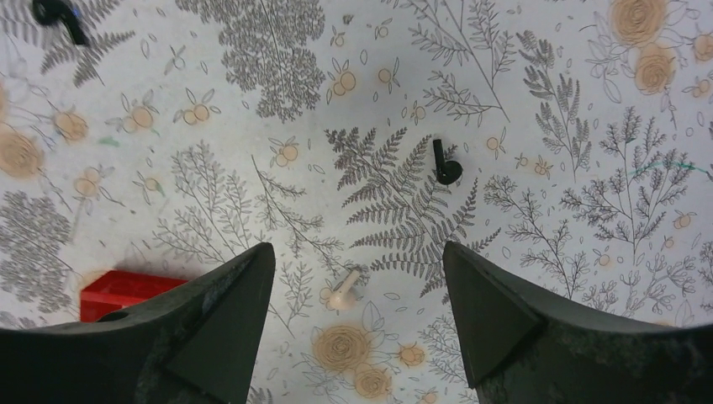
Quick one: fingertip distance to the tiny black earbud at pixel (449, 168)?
123 mm
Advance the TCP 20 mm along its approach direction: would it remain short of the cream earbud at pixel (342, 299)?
yes
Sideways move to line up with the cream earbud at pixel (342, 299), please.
12 mm left
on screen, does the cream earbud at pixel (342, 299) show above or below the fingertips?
below
